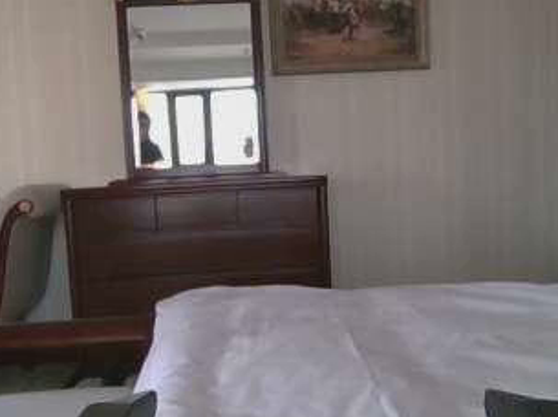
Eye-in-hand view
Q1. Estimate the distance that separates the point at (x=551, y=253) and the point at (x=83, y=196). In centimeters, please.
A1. I get 240.2cm.

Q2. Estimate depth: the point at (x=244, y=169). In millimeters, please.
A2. 3598mm, roughly.

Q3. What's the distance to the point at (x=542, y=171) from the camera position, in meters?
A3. The depth is 3.778m.

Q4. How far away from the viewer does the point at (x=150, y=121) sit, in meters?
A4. Looks like 3.575m.

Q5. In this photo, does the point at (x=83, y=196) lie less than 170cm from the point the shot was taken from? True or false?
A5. false

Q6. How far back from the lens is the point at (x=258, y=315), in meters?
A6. I'd estimate 1.444m.

